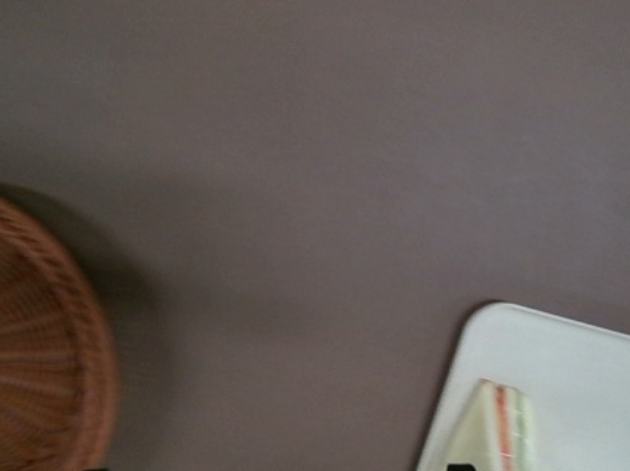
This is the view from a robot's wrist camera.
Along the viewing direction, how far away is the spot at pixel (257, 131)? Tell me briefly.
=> I'd say 447 mm.
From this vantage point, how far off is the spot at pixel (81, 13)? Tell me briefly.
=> 435 mm or so.
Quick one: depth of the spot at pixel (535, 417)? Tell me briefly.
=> About 476 mm from the camera.
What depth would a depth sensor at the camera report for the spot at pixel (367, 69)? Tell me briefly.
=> I'd say 443 mm.
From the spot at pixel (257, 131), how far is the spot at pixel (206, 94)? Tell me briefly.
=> ~46 mm
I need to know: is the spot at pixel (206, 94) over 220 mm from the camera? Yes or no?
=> Yes
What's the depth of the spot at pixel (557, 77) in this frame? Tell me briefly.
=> Maybe 446 mm.
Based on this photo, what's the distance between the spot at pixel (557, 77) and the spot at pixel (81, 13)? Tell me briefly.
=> 360 mm or so.
